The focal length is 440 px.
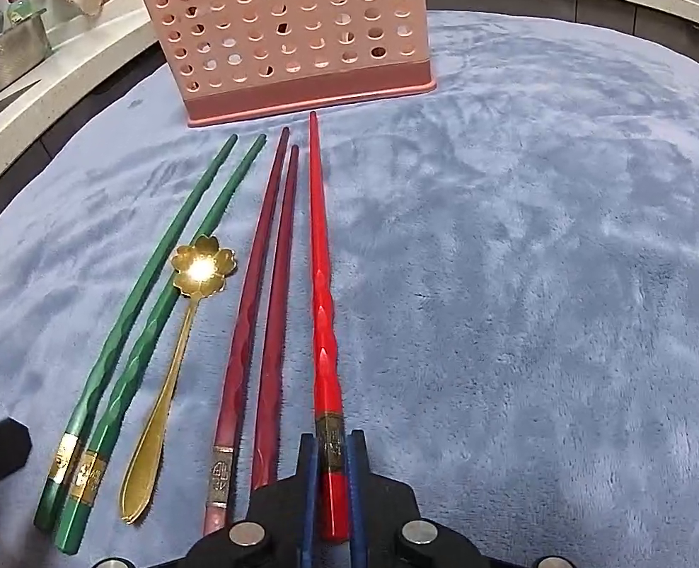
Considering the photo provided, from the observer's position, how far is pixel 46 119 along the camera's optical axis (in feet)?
1.33

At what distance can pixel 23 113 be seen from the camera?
37.0 centimetres

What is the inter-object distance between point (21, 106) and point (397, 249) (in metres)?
0.51

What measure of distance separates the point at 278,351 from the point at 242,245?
65mm

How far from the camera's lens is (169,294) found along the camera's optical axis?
17.8cm

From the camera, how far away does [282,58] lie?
0.27 m

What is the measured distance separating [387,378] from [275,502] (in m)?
0.07

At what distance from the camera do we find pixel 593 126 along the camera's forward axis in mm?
222

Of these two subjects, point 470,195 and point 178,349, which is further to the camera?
point 470,195

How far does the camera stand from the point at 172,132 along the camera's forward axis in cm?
30.6

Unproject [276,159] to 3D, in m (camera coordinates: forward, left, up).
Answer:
(0.238, 0.040, 0.071)

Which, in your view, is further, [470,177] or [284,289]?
[470,177]

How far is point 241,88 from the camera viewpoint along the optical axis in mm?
284

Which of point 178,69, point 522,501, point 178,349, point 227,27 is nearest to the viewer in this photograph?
point 522,501

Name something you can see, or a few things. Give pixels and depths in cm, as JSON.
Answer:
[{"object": "bright red chopstick", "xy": [320, 260], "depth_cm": 17.6}, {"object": "pink utensil basket", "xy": [288, 14], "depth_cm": 24.3}, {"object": "blue cloth", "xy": [579, 290], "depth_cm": 15.0}]

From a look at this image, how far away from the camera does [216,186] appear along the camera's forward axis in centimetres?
23.4

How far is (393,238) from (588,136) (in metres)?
0.14

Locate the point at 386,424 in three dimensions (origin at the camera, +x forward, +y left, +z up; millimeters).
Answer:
(128, -12, -43)
